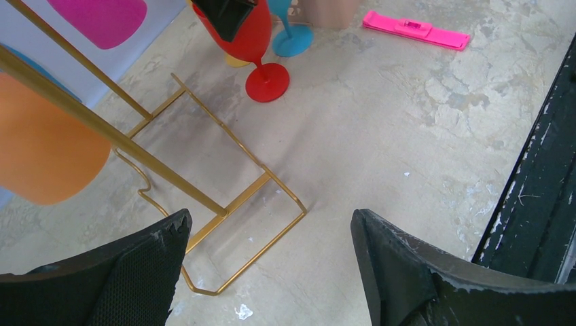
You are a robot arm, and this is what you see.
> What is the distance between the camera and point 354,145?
39.1 cm
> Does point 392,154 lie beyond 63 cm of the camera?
no
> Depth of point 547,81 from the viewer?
35.3 cm
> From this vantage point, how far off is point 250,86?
49.0 cm
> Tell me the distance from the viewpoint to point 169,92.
55.0 cm
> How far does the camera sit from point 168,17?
67.4 cm
